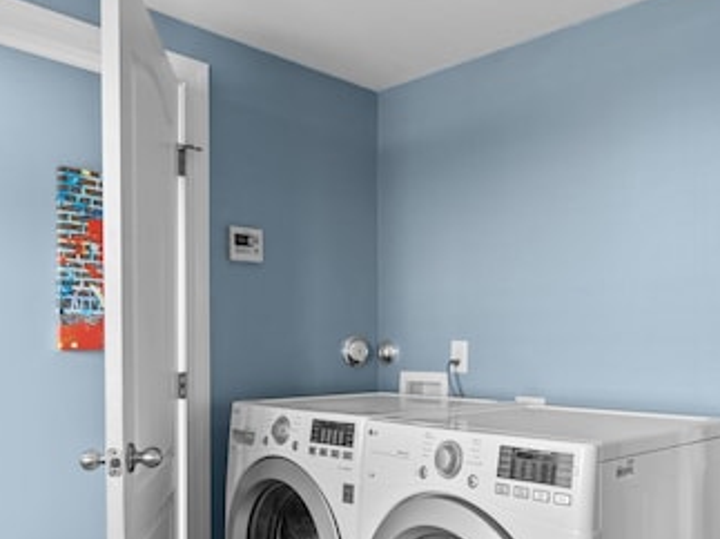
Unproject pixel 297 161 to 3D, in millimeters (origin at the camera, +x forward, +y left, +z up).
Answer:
(2713, 219, 392)

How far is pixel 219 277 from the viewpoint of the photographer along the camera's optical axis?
2431mm

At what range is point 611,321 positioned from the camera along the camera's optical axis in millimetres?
2054

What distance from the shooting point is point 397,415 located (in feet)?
5.69

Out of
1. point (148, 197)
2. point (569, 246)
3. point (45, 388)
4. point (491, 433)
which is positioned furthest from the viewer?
point (45, 388)

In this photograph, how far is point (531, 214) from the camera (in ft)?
7.66

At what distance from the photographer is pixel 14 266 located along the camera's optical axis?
311cm

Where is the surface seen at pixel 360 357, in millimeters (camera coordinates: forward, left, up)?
(2610, -9, -349)

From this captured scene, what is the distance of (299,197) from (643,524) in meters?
1.83

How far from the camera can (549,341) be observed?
222cm

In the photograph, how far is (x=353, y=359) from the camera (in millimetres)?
2620

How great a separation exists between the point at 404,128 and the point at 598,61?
0.89 meters

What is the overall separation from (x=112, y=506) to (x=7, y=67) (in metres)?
2.36

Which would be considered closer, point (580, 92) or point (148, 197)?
point (148, 197)

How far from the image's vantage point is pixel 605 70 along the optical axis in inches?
86.0

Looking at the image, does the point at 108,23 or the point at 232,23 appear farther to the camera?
the point at 232,23

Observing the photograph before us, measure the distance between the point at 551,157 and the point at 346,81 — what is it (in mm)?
1002

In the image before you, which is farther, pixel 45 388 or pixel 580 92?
pixel 45 388

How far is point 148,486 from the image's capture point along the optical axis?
1642 millimetres

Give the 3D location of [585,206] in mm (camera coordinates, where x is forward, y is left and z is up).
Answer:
(2175, -737, 200)

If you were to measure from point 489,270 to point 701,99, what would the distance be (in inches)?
34.9

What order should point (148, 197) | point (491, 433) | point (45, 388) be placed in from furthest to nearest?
point (45, 388), point (148, 197), point (491, 433)

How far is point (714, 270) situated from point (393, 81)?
156cm
